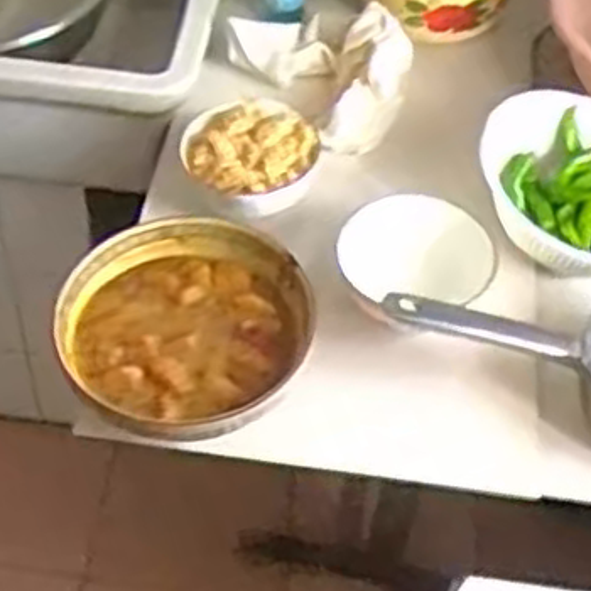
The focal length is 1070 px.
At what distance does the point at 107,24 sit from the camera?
1.46m

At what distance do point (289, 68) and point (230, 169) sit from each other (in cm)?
22.2

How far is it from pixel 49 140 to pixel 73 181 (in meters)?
0.07

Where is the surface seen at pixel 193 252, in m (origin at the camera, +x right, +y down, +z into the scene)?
(-0.093, -0.039, 0.969)

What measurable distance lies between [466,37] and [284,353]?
1.665 feet

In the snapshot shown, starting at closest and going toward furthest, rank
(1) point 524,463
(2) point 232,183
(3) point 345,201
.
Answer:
(1) point 524,463
(2) point 232,183
(3) point 345,201

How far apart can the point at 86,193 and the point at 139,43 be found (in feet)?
1.10

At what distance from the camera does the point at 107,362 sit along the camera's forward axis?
0.91 meters

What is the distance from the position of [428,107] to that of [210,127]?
316 mm

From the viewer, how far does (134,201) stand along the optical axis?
1217mm

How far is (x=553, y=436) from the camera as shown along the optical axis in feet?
3.00

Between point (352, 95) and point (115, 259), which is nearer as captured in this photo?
point (115, 259)

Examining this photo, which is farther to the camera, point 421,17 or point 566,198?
point 421,17

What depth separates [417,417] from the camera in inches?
36.44

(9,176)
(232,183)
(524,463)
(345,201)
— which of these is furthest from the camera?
(9,176)

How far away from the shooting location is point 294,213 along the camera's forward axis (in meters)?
1.08

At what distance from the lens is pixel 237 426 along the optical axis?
852 millimetres

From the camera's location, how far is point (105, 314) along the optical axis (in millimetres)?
939

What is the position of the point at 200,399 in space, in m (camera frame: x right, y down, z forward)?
(-0.079, 0.086, 0.888)

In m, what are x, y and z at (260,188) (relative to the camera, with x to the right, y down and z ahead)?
(-0.033, -0.101, 0.996)

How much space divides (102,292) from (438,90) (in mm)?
486

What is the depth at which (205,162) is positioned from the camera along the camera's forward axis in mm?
1012

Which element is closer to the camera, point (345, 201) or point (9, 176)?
point (345, 201)
